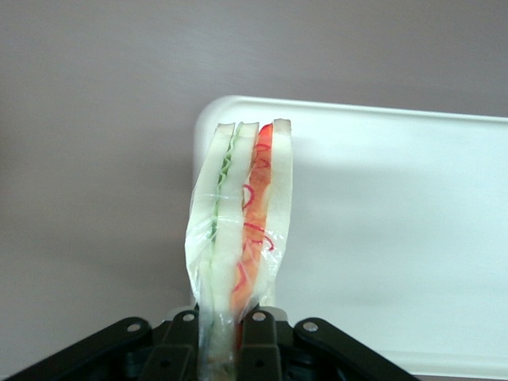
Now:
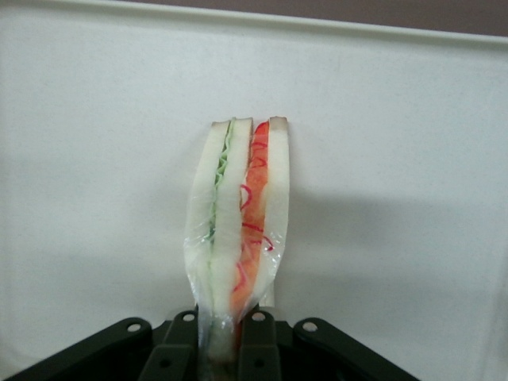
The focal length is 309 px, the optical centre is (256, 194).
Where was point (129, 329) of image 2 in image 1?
on the gripper
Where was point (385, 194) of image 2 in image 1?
[492, 224]
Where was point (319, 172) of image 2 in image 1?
[447, 211]
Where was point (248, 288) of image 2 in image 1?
moved
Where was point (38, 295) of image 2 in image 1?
hidden
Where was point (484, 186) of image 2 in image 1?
out of view
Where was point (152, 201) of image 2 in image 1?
[328, 234]
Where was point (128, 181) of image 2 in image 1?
[313, 221]
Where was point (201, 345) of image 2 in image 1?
on the gripper
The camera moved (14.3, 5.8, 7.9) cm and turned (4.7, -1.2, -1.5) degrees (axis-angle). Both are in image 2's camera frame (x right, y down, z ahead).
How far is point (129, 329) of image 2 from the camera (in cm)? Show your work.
Match in image 1: it moves with the camera, so can't triangulate
Estimated depth ≈ 10.7 cm
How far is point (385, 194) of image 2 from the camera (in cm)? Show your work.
Match in image 1: (492, 224)
Lens distortion: small
Without the rotation = (492, 224) rotated by (-4.7, 1.2, 1.5) degrees = (504, 257)
Disparity in x = 504 - 385 = 119 px
Pixels from centre = 504 - 256 = 248 px
Depth = (focal length × move right - pixels from centre × move ahead) / disparity = (309 × 14.3 - 248 × 7.9) / 119 = (4418.7 - 1959.2) / 119 = 2459.5 / 119 = 20.7 cm
